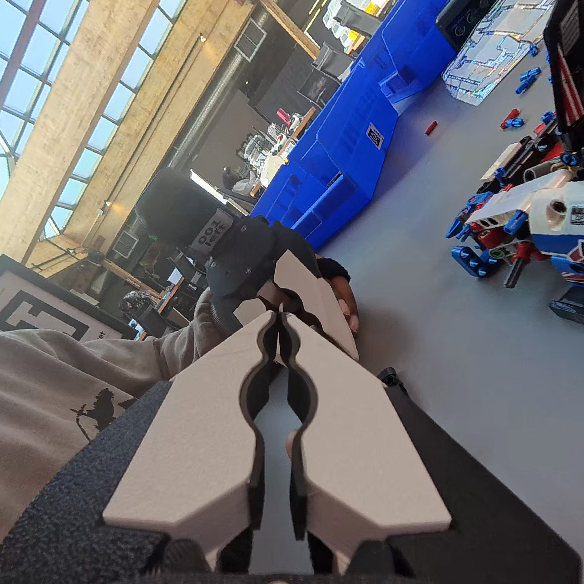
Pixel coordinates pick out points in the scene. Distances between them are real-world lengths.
[request] Straight-line distance, point (233, 205) to point (244, 520)? Answer in a sentence.
[reply] I'd say 508.1 cm.
[request] Let me know the depth of point (544, 210). Tell me briefly.
[reply] 14.0 cm from the camera.
[request] What's the distance to point (244, 520) from the camera position? Answer in a sentence.
[reply] The camera is 6.7 cm from point (244, 520).
[request] how far apart point (511, 91) and point (19, 57)
Tell me briefly.
[reply] Best guess: 628.1 cm.
[request] Can you see whether point (511, 91) or point (19, 57) is farther from the camera? Tell me briefly.
[reply] Point (19, 57), I'd say.
